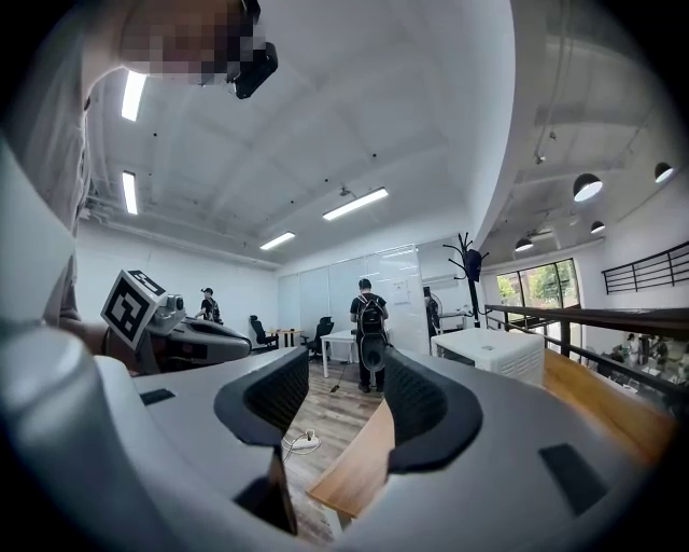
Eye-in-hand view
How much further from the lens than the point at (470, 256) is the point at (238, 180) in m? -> Around 1.54 metres
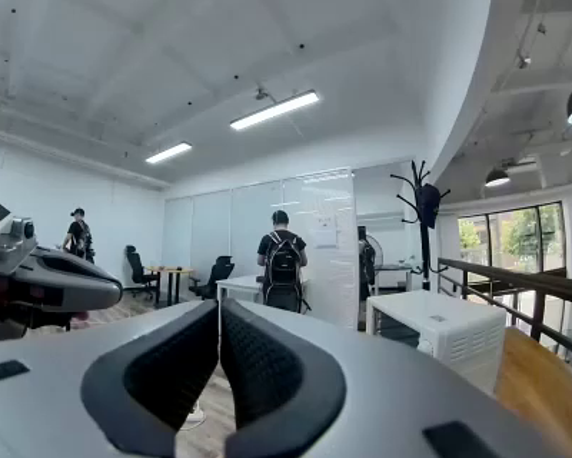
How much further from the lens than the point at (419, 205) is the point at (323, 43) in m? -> Around 0.91 metres
